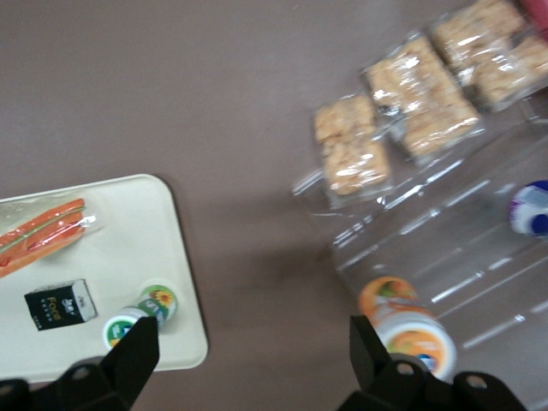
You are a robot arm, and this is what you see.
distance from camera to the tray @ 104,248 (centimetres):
42.9
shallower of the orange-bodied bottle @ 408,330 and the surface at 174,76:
orange-bodied bottle @ 408,330
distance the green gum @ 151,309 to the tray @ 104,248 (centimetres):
10.9
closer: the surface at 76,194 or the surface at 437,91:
surface at 437,91
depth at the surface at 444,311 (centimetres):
40.0
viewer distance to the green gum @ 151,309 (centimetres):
39.2
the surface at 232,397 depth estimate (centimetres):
45.7
